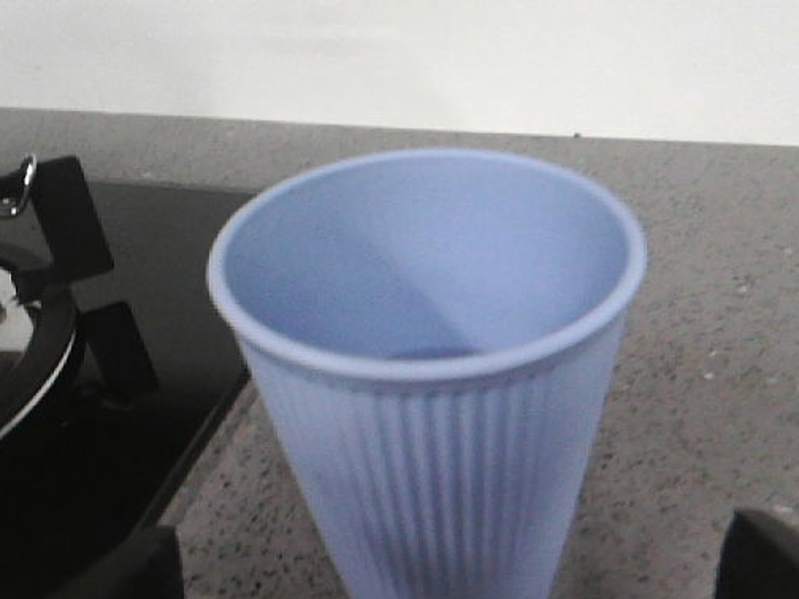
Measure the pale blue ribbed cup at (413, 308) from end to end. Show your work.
Real size ≈ 10.5 cm
Edges: (337, 568), (461, 149)
Apparent size = √((461 - 337)² + (568 - 149)²) = 437 px
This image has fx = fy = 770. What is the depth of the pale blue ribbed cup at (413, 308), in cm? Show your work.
Depth = focal length × real size / apparent size = 770 × 10.5 / 437 = 18.5 cm
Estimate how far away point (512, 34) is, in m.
0.42
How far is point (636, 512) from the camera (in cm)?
23.5
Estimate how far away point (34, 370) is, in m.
0.28
